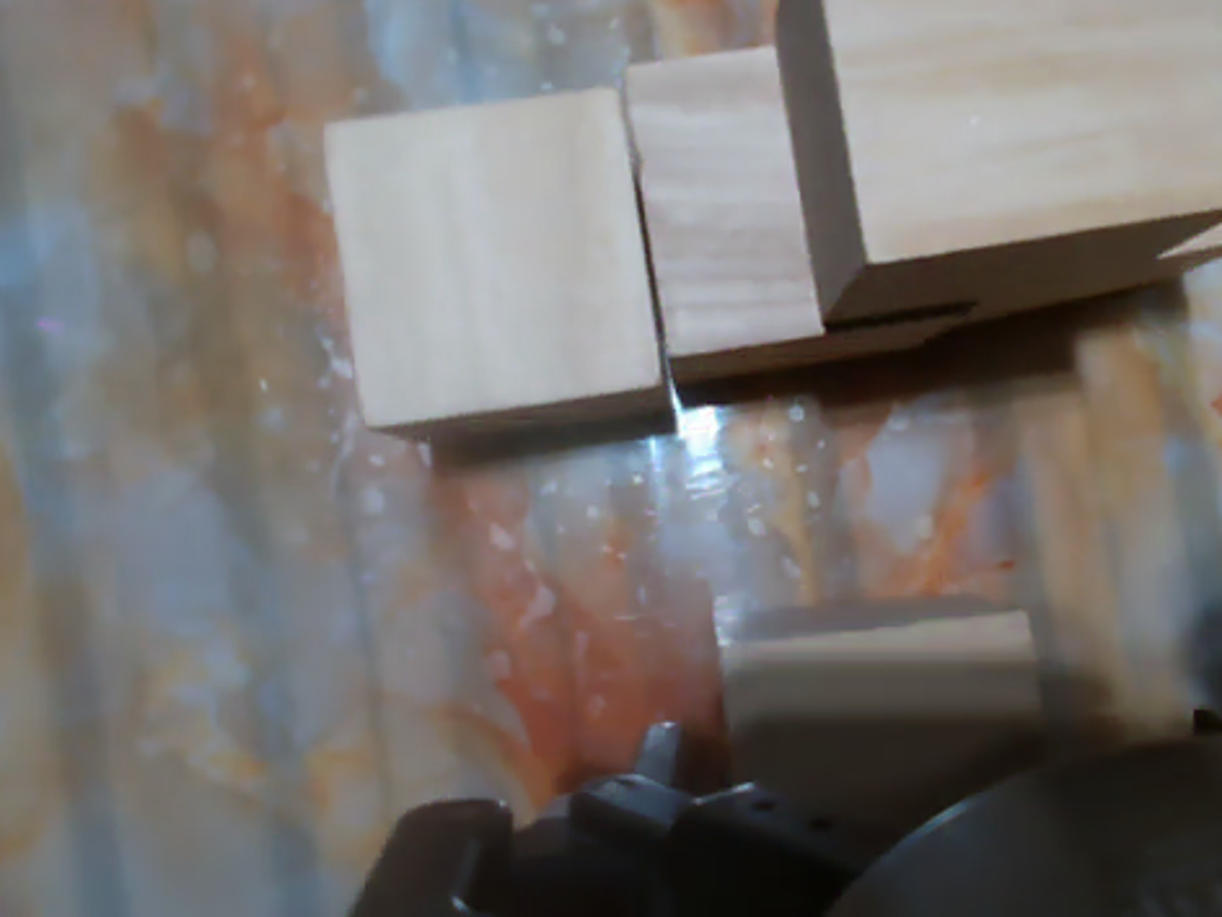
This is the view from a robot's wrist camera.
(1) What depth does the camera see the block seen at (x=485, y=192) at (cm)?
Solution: It's 22.8cm away.
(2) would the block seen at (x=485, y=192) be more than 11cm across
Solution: no
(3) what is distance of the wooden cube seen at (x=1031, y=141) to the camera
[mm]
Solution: About 174mm.
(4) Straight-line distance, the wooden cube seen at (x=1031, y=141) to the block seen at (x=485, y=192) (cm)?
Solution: The distance is about 10.7cm.
